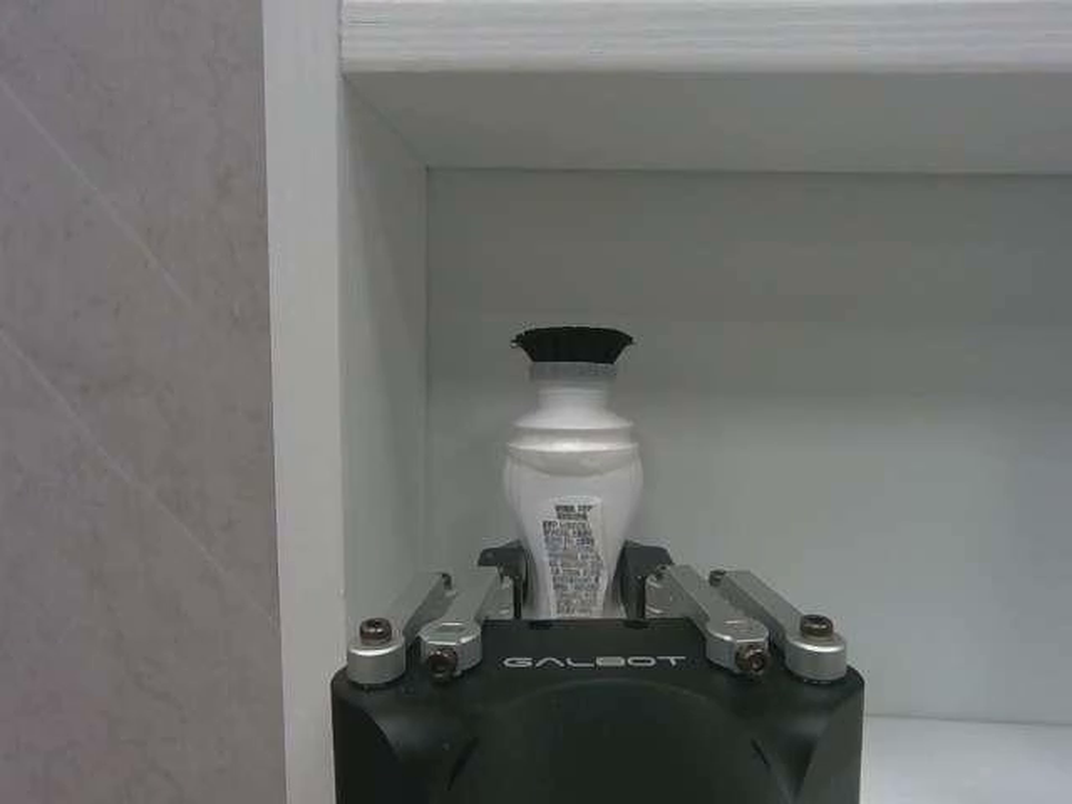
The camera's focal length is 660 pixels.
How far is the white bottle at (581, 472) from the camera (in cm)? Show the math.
True span ~ 4.0 cm
Edges: (505, 472), (640, 472)
Apparent span = 640 - 505 = 135 px
Depth = focal length * true span / apparent span = 660 * 4.0 / 135 = 19.6 cm
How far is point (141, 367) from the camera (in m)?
0.254
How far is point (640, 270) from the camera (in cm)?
23.5
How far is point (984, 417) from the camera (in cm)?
23.7
